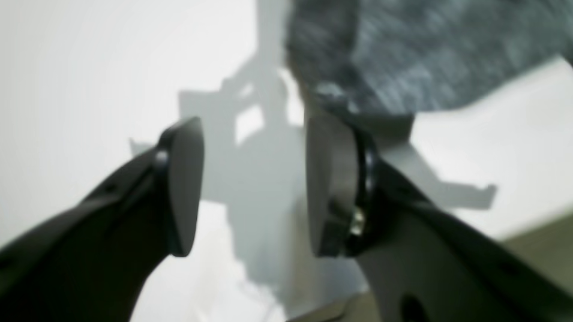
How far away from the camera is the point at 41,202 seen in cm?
23.5

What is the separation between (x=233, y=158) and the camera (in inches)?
6.70

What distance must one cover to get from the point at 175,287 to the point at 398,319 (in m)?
0.181

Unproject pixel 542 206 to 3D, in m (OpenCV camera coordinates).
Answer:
(0.100, 0.018, 0.134)

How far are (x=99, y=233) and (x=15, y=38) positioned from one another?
0.190 metres

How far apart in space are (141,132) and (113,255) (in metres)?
0.126

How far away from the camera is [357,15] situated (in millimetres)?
128

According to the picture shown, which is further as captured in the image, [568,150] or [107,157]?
[107,157]

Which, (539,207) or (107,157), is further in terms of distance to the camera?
(107,157)

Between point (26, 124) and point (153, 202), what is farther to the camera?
point (26, 124)

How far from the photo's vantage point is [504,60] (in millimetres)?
120

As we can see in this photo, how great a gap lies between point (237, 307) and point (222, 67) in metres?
0.151

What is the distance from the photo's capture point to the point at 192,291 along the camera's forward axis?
0.712 ft

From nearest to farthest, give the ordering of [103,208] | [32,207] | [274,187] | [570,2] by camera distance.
[103,208], [570,2], [274,187], [32,207]

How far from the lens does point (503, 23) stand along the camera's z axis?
4.60 inches

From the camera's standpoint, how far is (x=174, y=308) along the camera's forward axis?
9.00 inches

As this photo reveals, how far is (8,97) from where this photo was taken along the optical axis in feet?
0.669

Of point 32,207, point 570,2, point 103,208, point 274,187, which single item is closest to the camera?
point 103,208

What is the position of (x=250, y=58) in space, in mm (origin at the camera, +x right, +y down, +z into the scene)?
(-17, -46, 147)

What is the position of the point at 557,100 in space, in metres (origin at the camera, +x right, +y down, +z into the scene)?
(0.095, -0.021, 0.121)

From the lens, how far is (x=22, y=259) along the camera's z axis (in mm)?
53

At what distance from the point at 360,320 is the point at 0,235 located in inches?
12.22

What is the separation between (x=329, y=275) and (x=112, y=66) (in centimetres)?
16.4
